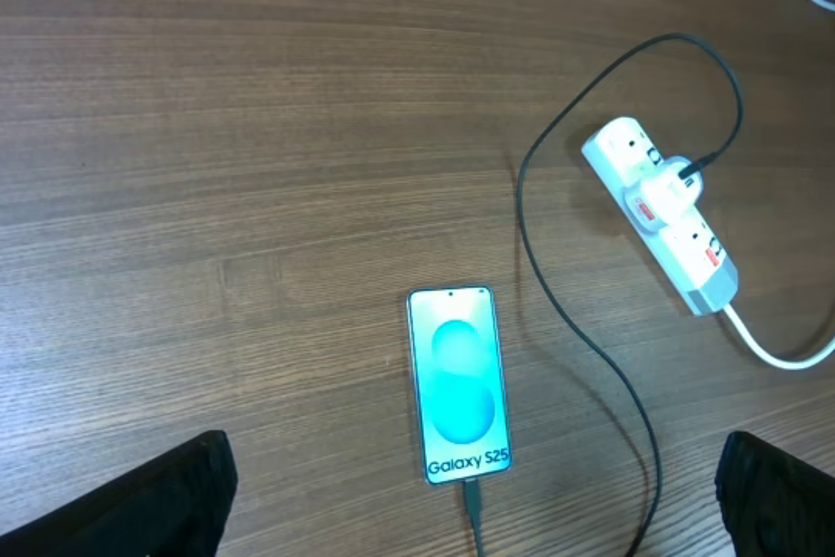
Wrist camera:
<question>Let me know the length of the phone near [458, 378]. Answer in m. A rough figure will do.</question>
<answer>0.14 m</answer>
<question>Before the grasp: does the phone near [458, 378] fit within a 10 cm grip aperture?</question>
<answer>yes</answer>
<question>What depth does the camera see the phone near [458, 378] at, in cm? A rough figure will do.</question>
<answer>39 cm</answer>
